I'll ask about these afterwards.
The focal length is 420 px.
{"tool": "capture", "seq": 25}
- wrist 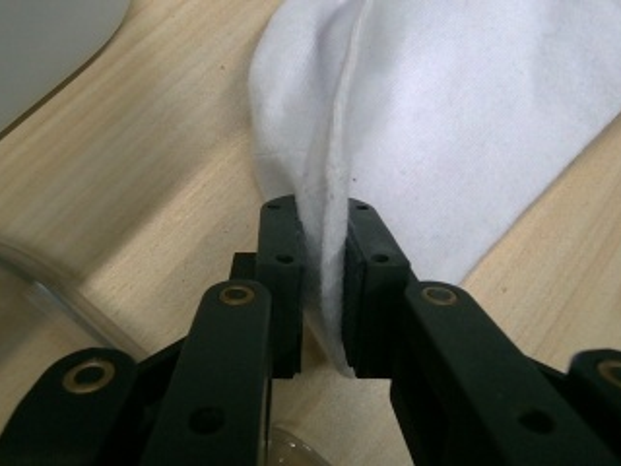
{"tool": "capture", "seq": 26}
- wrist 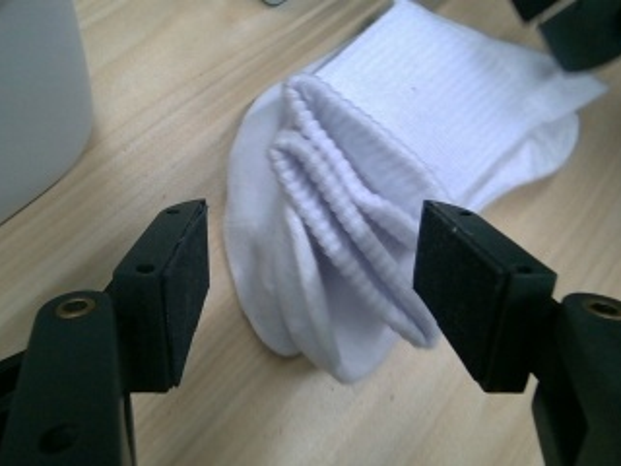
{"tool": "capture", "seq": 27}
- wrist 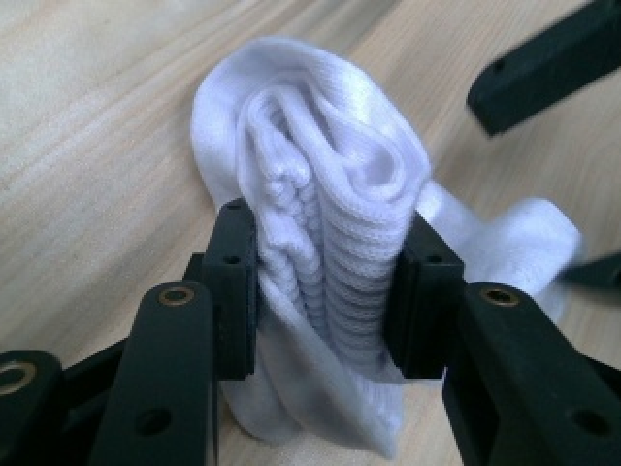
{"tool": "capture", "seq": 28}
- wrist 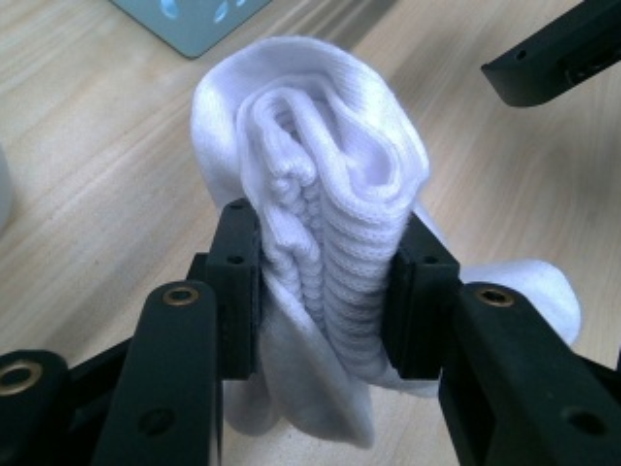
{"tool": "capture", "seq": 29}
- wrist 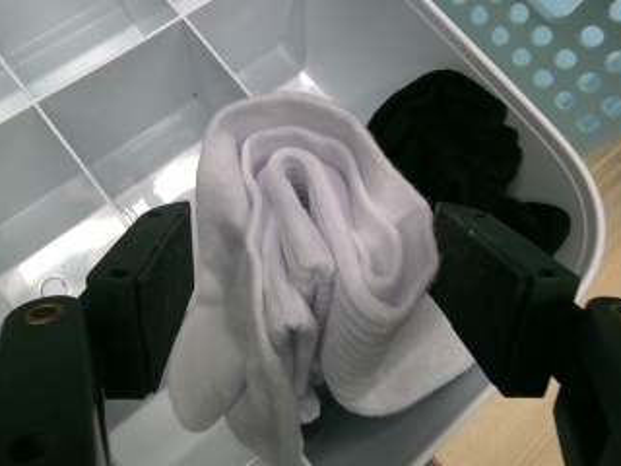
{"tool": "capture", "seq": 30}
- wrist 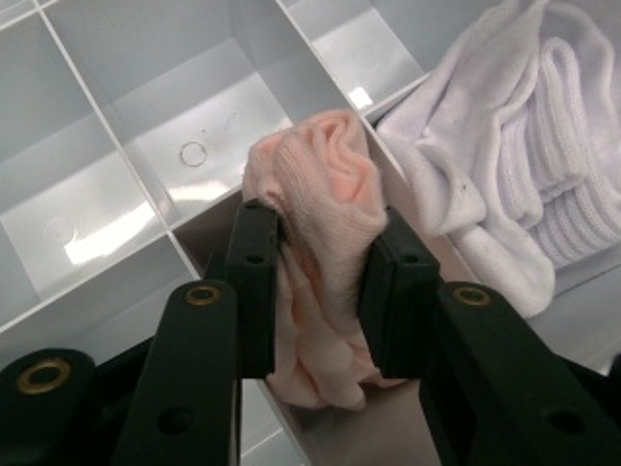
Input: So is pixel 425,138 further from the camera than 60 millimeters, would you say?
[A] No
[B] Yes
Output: B
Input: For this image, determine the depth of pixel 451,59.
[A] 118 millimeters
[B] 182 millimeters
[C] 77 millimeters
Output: A
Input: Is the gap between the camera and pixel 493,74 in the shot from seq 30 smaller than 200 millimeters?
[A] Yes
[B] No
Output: A
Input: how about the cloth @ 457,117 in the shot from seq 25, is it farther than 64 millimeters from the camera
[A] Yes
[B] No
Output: A
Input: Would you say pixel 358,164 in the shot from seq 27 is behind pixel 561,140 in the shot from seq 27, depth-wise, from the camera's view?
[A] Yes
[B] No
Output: B
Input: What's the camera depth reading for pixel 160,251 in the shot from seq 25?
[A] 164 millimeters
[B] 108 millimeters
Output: B
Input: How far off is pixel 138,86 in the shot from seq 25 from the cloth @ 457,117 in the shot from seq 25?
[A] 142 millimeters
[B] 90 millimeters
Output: B
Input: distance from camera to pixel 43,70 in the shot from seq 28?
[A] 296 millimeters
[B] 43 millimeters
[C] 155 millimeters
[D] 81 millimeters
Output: C
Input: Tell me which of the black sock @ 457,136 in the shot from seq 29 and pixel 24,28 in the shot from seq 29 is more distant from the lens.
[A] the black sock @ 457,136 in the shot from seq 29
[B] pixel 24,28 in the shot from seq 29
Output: B
